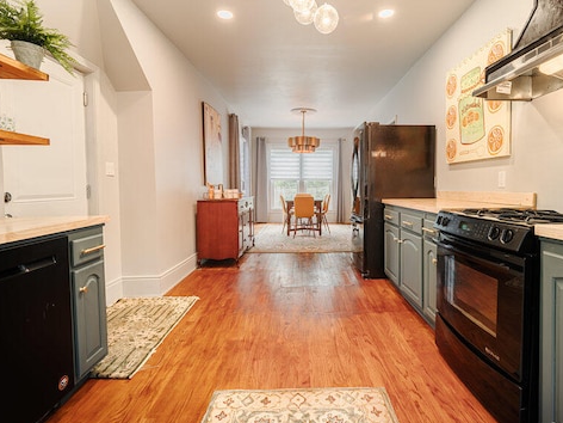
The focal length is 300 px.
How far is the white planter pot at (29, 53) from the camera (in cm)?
158.3
